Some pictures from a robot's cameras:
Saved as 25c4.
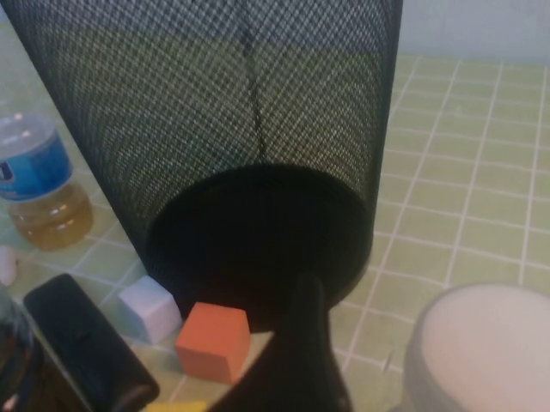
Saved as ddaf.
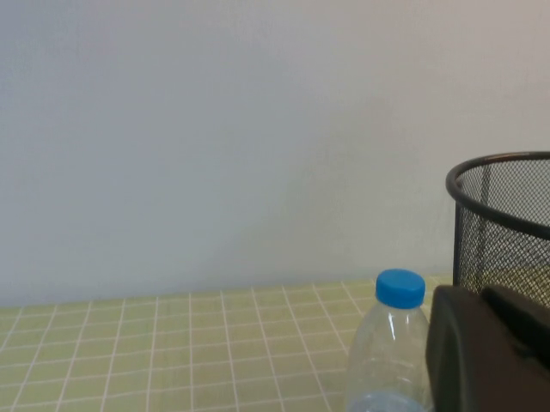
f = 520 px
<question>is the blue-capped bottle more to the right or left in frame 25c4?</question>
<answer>Left</answer>
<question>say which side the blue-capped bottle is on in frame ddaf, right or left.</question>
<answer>Right</answer>
